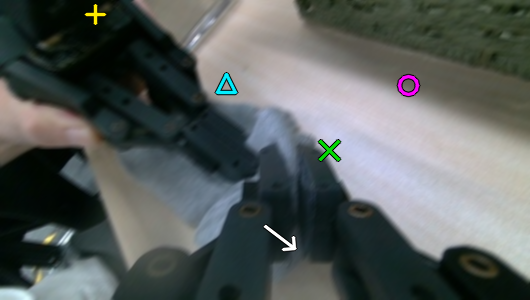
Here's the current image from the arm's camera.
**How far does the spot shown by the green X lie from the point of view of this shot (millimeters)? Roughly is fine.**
139 mm

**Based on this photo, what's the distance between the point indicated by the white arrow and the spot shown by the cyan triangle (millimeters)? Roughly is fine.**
139 mm

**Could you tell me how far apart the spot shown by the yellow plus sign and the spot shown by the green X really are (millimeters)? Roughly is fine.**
133 mm

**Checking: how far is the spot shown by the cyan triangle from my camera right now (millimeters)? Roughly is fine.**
201 mm

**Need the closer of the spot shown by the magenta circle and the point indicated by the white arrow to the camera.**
the point indicated by the white arrow

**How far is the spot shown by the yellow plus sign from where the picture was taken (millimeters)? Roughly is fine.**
131 mm

